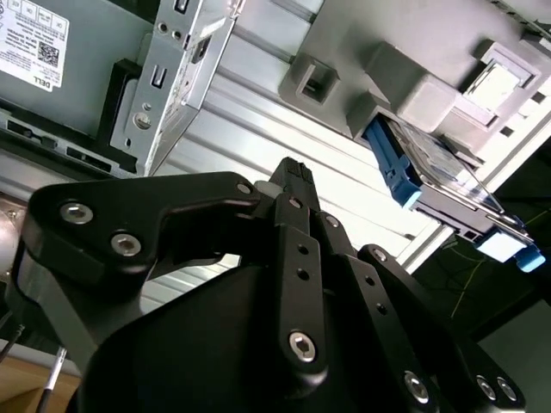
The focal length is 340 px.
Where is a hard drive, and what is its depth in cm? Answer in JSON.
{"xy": [427, 180], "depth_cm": 22.0}
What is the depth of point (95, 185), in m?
0.082
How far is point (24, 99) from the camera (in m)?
0.193
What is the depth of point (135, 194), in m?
0.087
